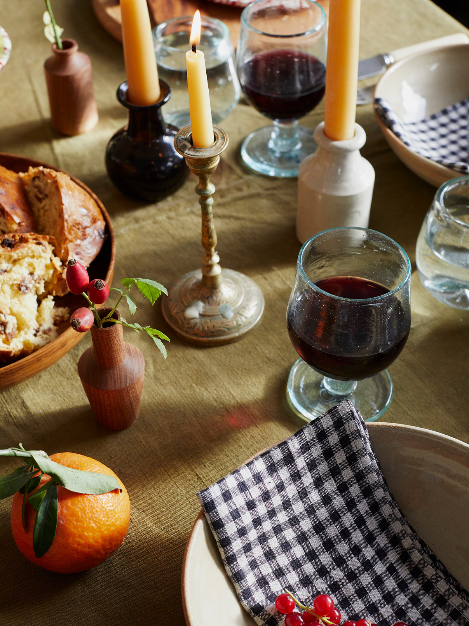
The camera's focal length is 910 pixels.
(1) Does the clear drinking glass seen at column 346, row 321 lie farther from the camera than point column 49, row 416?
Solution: no
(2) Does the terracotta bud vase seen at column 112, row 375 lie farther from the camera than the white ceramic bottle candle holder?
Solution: no
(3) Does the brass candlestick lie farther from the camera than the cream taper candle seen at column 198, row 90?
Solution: yes
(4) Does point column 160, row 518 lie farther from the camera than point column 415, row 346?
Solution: no
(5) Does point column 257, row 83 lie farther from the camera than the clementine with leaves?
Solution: yes
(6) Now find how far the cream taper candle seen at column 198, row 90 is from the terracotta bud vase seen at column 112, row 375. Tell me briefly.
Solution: Just about 18.0 centimetres.
